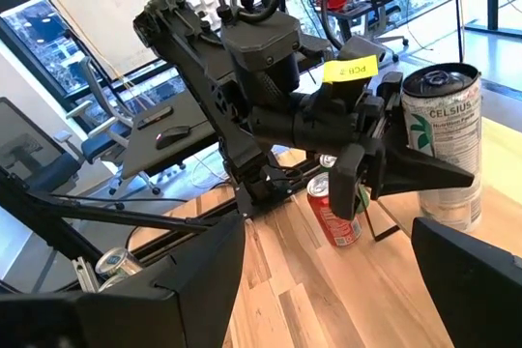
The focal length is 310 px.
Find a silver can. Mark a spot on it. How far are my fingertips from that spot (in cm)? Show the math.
Where the fingertips would meet: at (337, 227), depth ≈ 10.9 cm
Silver can: at (443, 136), depth ≈ 24.1 cm
Ahead = object depth - fingertip depth = 24.1 - 10.9 = 13.2 cm
Right of the fingertips ≈ 9.4 cm
Down from the fingertips ≈ -4.7 cm
Straight-line distance = √(ahead² + right² + down²) = √(13.2² + 9.4² + (-4.7)²) = 16.9 cm
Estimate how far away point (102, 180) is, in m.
3.121
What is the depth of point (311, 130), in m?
0.282
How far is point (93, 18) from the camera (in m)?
2.541
